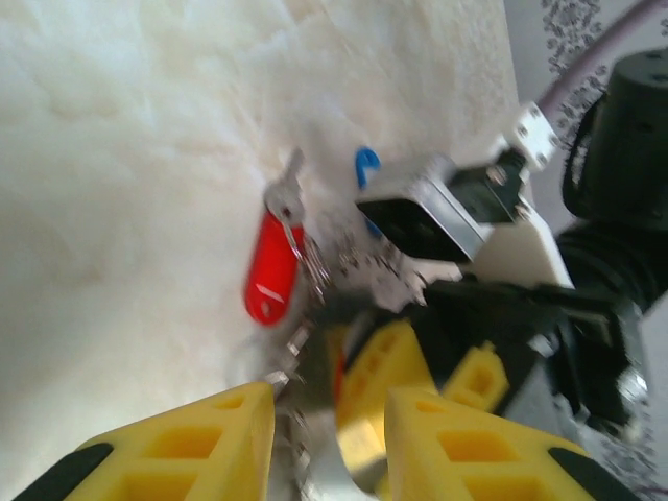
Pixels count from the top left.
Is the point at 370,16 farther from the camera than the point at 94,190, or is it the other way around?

the point at 370,16

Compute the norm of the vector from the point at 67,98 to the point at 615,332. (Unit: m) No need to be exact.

0.18 m

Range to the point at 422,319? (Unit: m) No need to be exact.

0.18 m

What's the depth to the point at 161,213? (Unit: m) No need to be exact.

0.13 m

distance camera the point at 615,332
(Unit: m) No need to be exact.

0.14 m

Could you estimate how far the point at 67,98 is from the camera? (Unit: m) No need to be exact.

0.11 m

